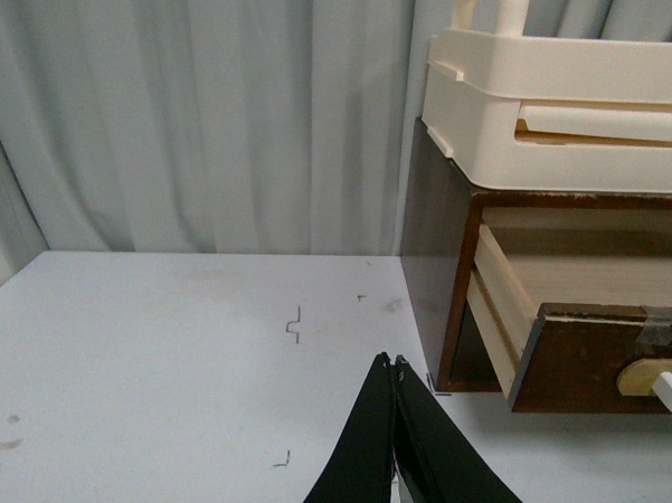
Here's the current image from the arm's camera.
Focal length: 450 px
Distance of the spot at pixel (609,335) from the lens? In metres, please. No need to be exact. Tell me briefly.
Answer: Depth: 0.23 m.
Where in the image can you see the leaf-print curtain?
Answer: The camera can't see the leaf-print curtain from here.
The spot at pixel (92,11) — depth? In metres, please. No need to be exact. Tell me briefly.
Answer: I'd estimate 0.51 m.
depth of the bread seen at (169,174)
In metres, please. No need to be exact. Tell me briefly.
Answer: I can't see the bread here.
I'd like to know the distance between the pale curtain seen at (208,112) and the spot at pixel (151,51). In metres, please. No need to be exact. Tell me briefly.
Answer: ~0.09 m
